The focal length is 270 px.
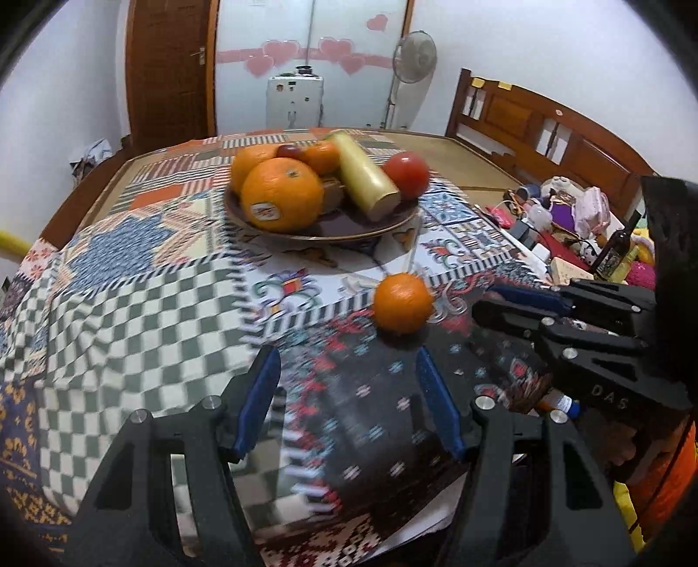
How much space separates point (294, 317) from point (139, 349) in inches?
4.33

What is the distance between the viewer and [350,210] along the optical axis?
0.251 metres

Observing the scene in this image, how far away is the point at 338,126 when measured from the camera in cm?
196.8

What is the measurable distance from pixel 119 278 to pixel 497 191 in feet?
3.848

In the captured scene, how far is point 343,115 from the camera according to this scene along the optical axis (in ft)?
6.293

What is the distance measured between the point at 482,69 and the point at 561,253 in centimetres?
130.8

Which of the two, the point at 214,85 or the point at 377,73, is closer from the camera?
the point at 214,85

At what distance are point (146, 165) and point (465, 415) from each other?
1249 millimetres

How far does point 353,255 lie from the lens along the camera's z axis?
21.6 centimetres

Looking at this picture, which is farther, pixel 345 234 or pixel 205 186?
pixel 205 186

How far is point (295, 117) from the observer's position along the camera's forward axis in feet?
4.907

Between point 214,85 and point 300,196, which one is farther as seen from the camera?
point 214,85

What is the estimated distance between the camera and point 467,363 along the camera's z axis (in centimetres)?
15.1

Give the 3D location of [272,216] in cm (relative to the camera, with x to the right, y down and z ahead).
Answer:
(-5.3, -4.4, 17.4)

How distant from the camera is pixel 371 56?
1.589 metres

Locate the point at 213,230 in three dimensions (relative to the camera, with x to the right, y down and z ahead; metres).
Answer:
(-0.129, -0.048, 0.227)

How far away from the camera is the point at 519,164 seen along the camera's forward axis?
1112 mm
